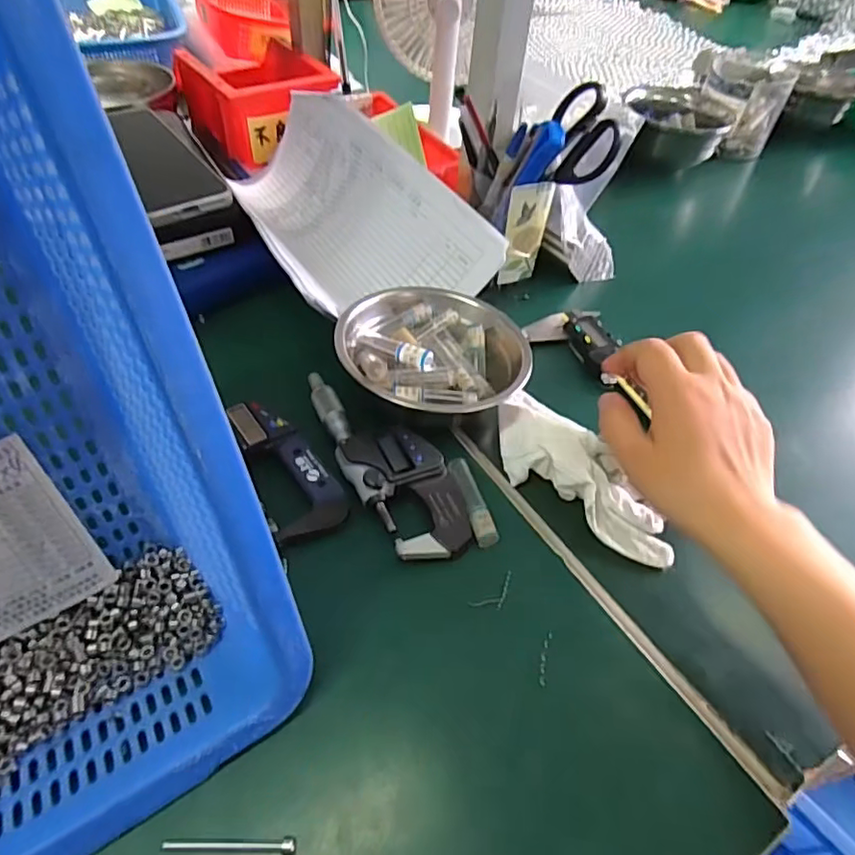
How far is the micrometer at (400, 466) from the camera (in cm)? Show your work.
Edge pixels: (315, 372), (444, 559)
Real size: about 14.3 cm
Apparent size = sqrt((444 - 315)^2 + (559 - 372)^2) = 227 px
Focal length: about 590 px
Depth = focal length * real size / apparent size = 590 * 14.3 / 227 = 37.2 cm
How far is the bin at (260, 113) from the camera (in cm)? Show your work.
Edge pixels: (176, 81), (340, 81)
Real size: about 18.1 cm
Apparent size = 340 - 176 = 164 px
Depth = focal length * real size / apparent size = 590 * 18.1 / 164 = 65.1 cm
